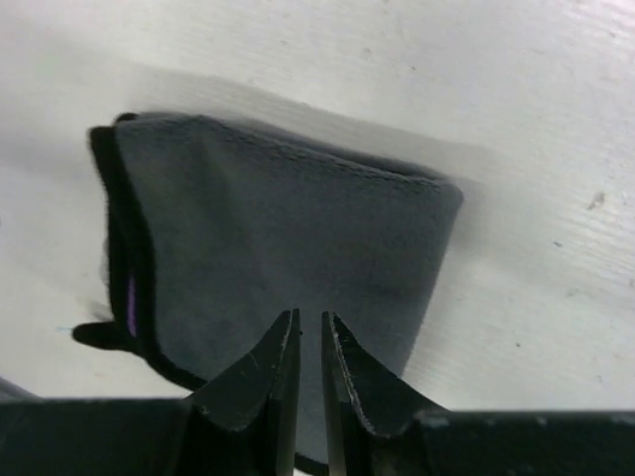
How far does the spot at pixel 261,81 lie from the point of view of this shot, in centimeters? 19.0 centimeters
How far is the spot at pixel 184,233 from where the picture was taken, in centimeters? 20.3 centimeters
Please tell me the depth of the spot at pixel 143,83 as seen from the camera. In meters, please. 0.207 meters
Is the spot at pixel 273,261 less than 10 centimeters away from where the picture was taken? no
